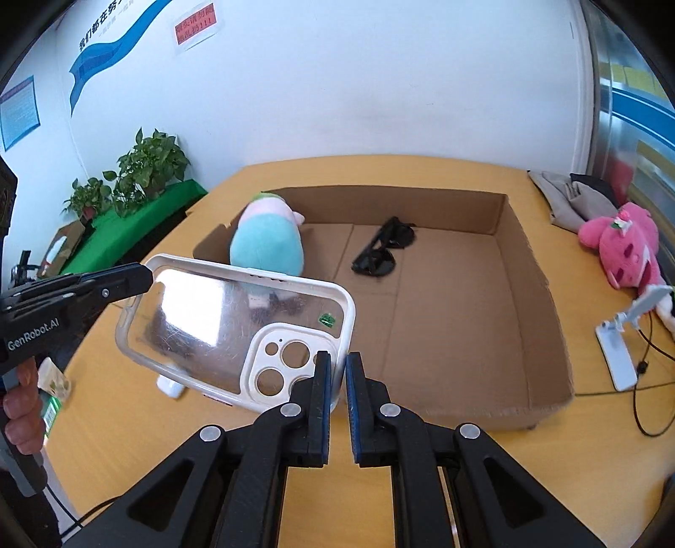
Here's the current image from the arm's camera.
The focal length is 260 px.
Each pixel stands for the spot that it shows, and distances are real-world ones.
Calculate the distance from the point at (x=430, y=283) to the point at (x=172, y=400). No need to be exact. The estimated distance from the point at (x=172, y=400) to the point at (x=430, y=283) is 38 centimeters.
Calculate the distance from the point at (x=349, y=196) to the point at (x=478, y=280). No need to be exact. The estimated distance from the point at (x=478, y=280) to the point at (x=349, y=196) is 25 centimeters.
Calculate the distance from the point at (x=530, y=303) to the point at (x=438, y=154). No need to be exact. The estimated distance from the point at (x=438, y=154) to the point at (x=530, y=303) is 70 centimeters.
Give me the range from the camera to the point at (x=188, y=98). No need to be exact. In camera coordinates, the point at (x=188, y=98) has a depth of 75 centimeters.
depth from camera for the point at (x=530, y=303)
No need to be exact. The point at (x=530, y=303) appears at a camera distance of 24 centimeters.
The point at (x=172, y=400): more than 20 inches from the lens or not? No.
